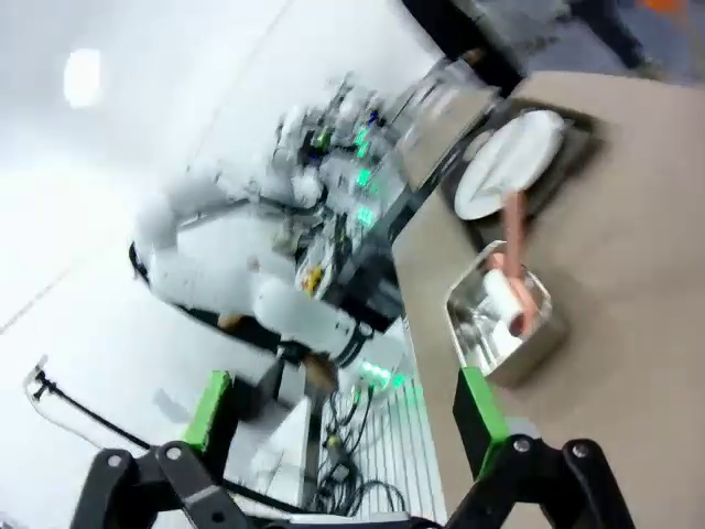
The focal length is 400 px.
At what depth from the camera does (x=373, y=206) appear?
2.228 m

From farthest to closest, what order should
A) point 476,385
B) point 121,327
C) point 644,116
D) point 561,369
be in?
1. point 121,327
2. point 644,116
3. point 561,369
4. point 476,385

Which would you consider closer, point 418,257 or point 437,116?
point 418,257

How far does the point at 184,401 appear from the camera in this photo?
2323mm

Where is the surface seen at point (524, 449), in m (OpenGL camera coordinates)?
(0.046, -0.048, -0.093)

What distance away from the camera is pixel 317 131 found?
0.977 metres

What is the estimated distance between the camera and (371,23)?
12.473 feet

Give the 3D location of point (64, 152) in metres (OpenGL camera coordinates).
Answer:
(-3.469, 1.418, -3.740)

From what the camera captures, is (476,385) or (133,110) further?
(133,110)

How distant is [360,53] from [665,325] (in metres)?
4.444

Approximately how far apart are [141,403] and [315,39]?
3866 mm

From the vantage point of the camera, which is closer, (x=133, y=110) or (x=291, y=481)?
(x=291, y=481)

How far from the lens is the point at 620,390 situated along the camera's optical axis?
0.967 ft

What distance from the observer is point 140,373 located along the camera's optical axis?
2.301 metres

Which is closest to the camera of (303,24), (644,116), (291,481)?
(644,116)

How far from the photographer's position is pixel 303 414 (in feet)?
4.075

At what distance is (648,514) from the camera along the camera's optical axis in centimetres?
20.1

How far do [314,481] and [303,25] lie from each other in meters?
4.269

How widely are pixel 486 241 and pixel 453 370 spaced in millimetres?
232

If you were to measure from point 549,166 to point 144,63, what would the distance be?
4.387 m

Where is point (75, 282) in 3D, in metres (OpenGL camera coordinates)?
(-2.127, -0.087, -2.530)

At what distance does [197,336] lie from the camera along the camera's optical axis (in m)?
2.796

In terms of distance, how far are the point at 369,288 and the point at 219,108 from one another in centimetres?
320.1
